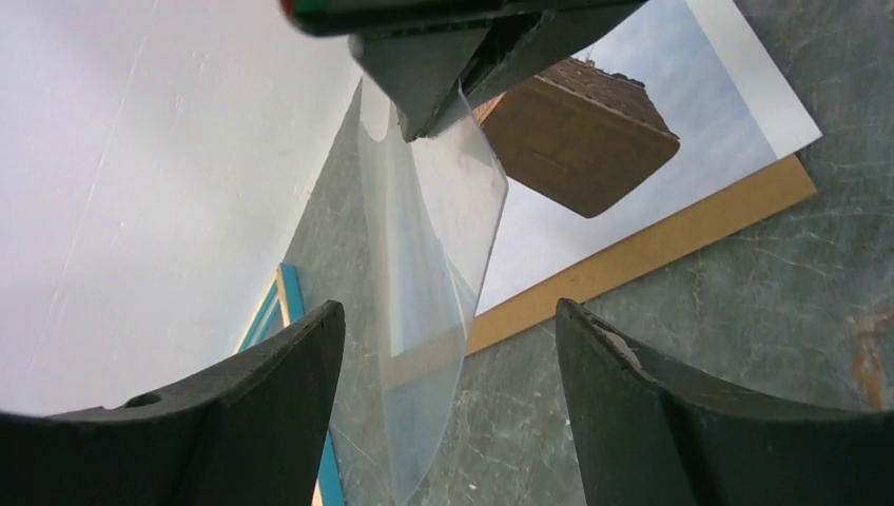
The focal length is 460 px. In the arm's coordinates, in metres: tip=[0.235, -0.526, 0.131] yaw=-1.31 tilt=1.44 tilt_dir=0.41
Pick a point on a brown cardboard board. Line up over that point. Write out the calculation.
Brown cardboard board: pixel (777, 187)
Spot straight below the gripper: (630, 366)
Error right in the image ≈ 0.082 m
Error up in the image ≈ 0.056 m
Image right, in the arm's axes = (cos(yaw), sin(yaw)) = (cos(-1.31), sin(-1.31)) = (0.258, -0.966)
Image up, in the arm's axes = (-sin(yaw), cos(yaw)) = (0.966, 0.258)
Move = error right × image right + error up × image up = 0.082 × (0.258, -0.966) + 0.056 × (0.966, 0.258) = (0.075, -0.065) m
Goal = tip + move = (0.235, -0.526) + (0.075, -0.065) = (0.310, -0.591) m
Length of the move = √(0.075² + (-0.065)²) = 0.099 m
Lined up already (within 0.02 m)? 0.099 ≥ 0.02, so no
